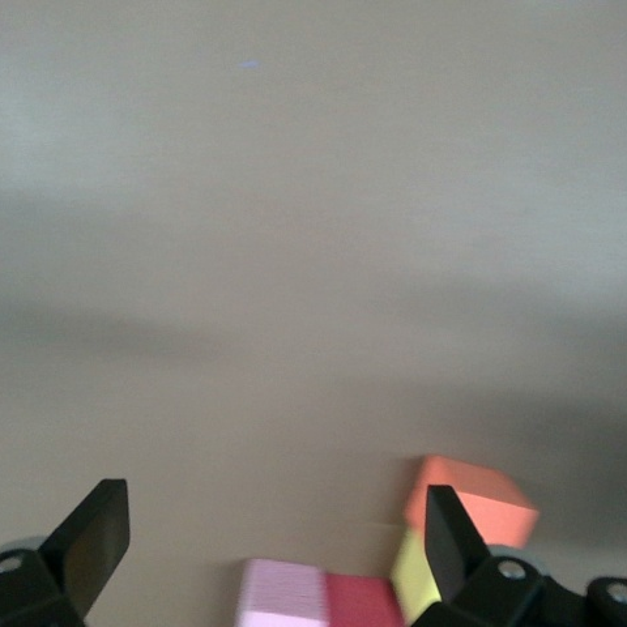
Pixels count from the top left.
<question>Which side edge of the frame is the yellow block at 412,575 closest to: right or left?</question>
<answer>Right</answer>
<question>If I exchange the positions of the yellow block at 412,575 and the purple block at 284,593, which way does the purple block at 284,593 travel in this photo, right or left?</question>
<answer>Right</answer>
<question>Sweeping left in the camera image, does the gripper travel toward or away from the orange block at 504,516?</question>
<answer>Away from</answer>
